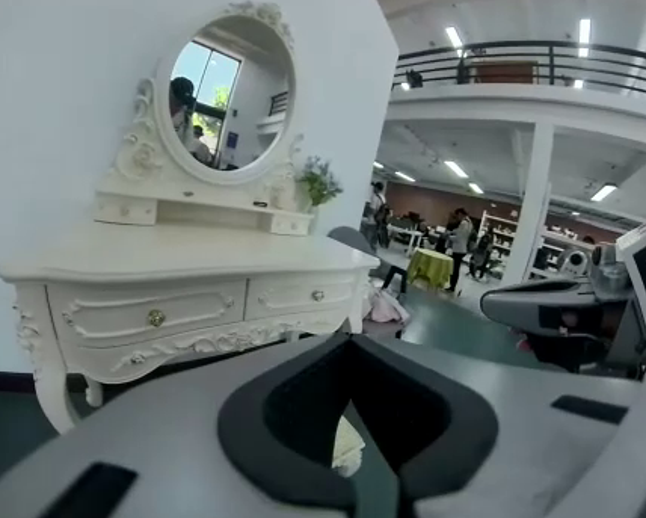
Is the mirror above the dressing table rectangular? No, it's oval.
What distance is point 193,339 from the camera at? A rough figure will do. 49 centimetres from the camera.
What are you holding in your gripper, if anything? Nothing that can be seen.
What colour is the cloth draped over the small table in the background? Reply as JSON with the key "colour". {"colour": "yellow-green"}
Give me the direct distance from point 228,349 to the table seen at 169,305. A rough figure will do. About 20 centimetres.
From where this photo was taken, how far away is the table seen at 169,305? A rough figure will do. 43 centimetres.
